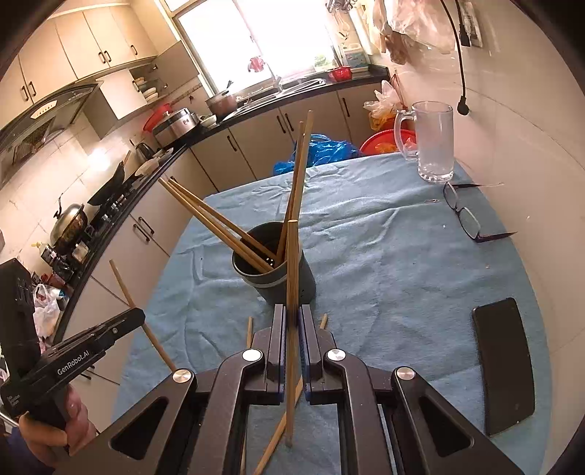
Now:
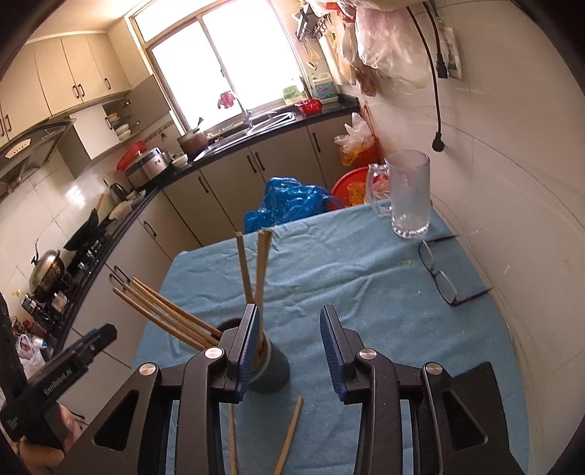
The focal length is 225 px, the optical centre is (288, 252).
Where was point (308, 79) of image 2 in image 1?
[339, 49]
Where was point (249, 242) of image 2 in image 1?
[280, 181]
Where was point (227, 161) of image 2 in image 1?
[256, 121]
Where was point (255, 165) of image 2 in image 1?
[284, 126]
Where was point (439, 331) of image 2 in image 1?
[465, 262]
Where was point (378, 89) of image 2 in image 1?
[407, 58]
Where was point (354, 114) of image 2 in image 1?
[383, 82]
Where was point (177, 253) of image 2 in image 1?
hidden
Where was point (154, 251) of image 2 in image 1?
[179, 206]
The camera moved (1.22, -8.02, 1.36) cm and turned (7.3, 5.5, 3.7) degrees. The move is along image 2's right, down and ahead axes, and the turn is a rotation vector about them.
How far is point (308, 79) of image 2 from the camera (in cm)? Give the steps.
Same point in image 1: (339, 49)
Lens distortion: too large to triangulate
Depth ≈ 128.5 cm
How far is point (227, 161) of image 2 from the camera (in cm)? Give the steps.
Same point in image 1: (256, 121)
Lens distortion: too large to triangulate
Depth ≈ 129.5 cm
